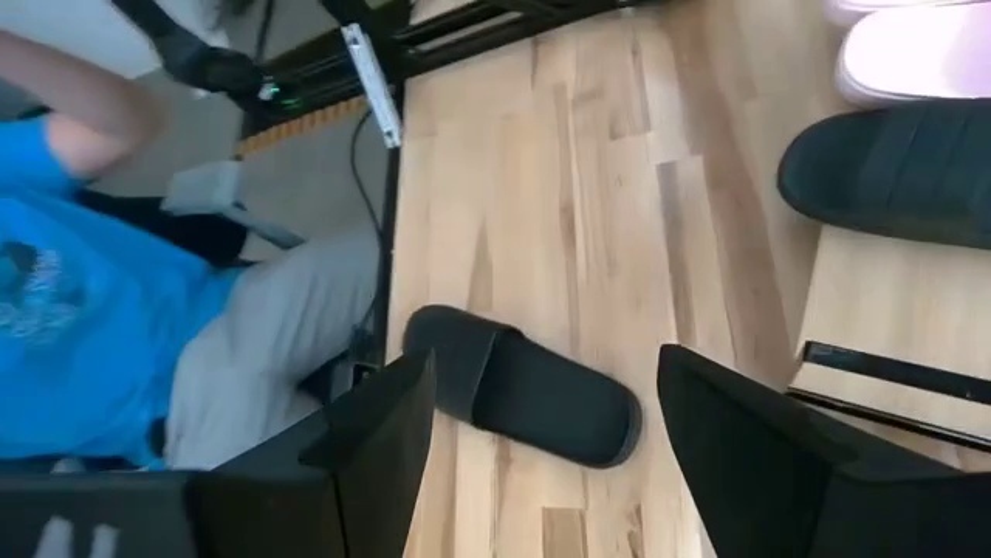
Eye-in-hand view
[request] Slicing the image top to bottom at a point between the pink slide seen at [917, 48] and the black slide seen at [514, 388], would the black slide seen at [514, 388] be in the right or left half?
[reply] left
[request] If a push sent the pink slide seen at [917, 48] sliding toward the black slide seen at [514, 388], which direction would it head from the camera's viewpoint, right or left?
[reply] left
